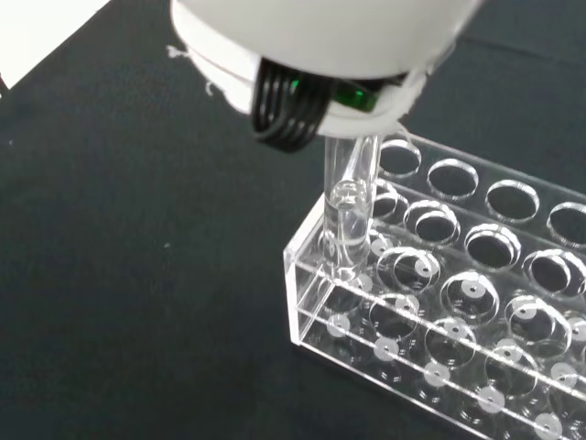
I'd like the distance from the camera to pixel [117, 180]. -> I'd estimate 32.1 centimeters.
